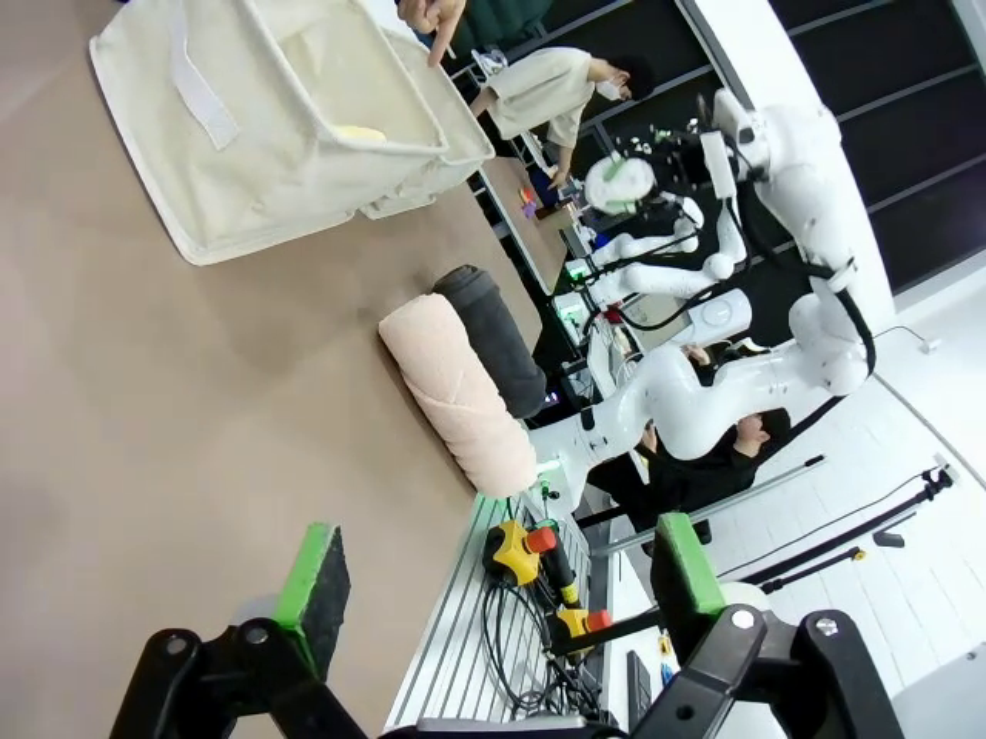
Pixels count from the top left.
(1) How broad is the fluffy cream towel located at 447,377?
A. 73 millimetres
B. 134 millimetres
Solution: A
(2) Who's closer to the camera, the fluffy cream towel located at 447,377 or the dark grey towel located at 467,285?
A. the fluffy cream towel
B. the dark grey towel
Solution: A
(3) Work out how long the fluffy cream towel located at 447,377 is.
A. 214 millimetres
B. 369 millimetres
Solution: A
